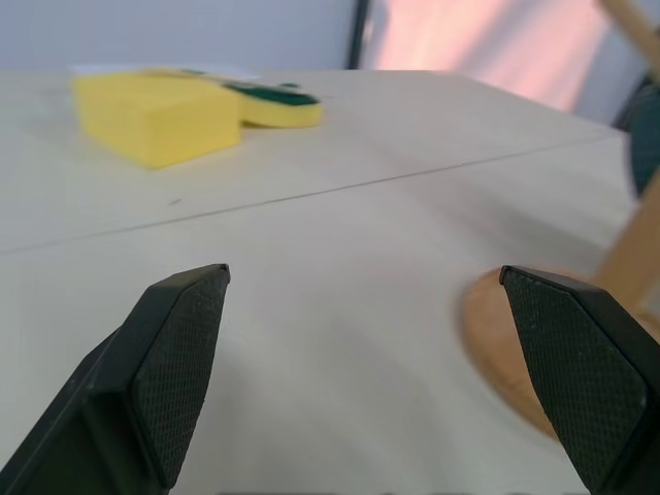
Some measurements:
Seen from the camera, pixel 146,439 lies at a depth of 6.1 cm.
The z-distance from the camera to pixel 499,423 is 17.1 cm.
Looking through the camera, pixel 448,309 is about 23.0 cm away.
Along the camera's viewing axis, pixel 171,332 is 6.8 cm out.
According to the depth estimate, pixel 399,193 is 34.5 cm from the camera.
